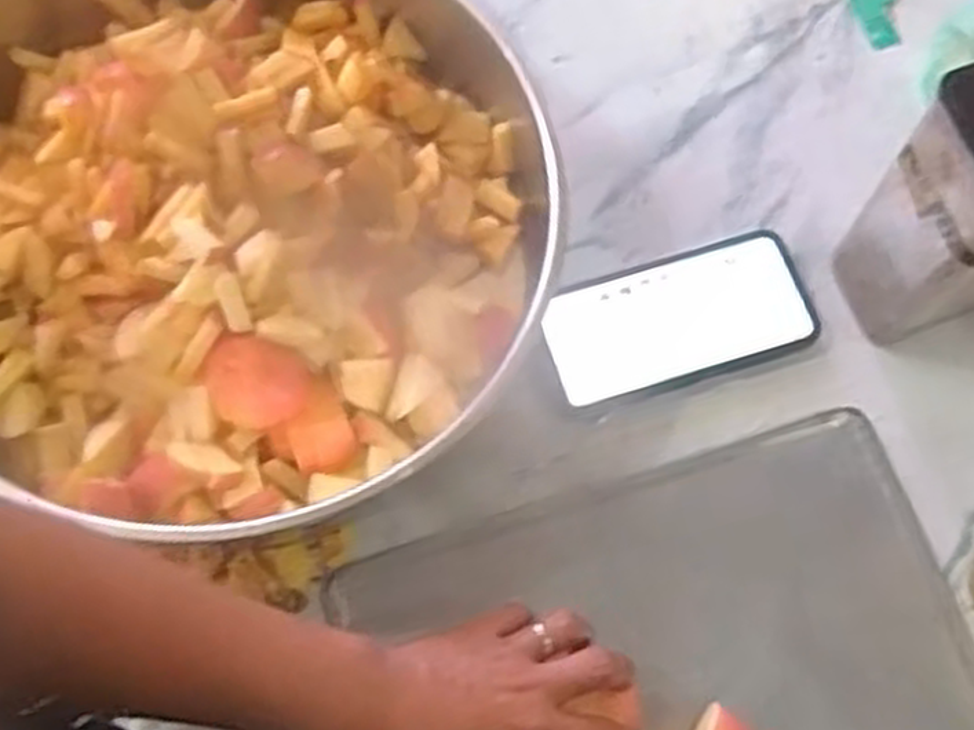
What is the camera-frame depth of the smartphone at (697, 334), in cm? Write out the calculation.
Edges: (550, 360), (803, 283)
True size across the line of sight ≈ 15.9 cm
Size in pixels = √((803 - 550)² + (360 - 283)²) = 264 px
Focal length ≈ 1070 px
Depth = focal length × true size / size in pixels = 1070 × 15.9 / 264 = 64.4 cm
